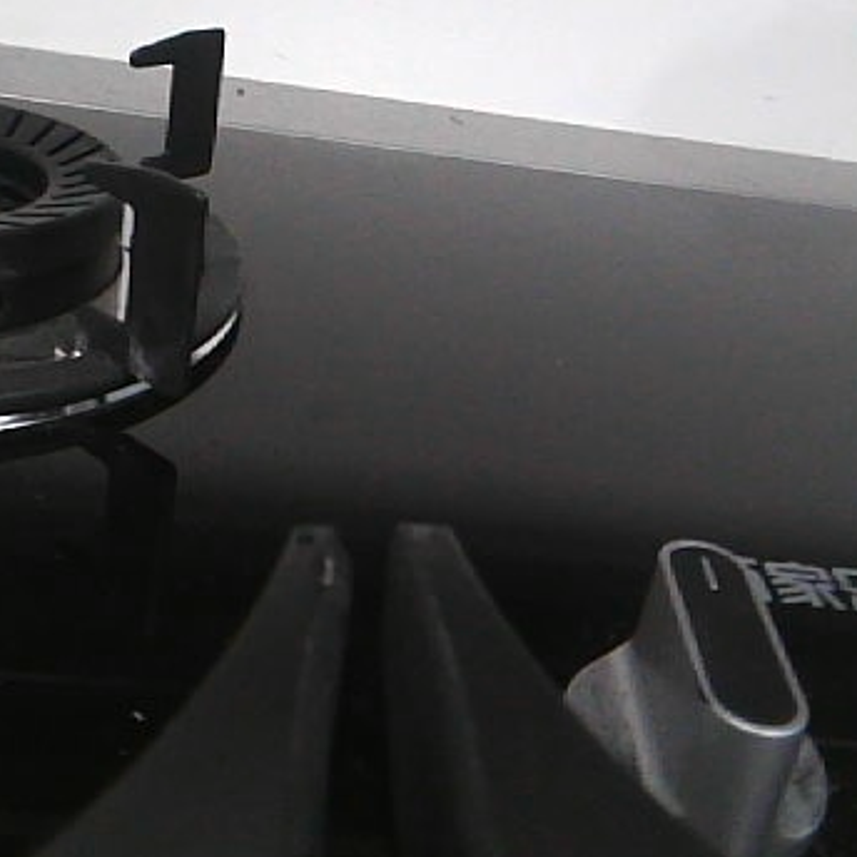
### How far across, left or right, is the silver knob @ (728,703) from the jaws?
right by 5.0cm

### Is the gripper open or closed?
The gripper is slightly open, with a narrow gap between its two fingers.

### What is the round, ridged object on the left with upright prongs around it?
It is a gas stove burner with pan supports.

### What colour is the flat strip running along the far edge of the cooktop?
Light grey.

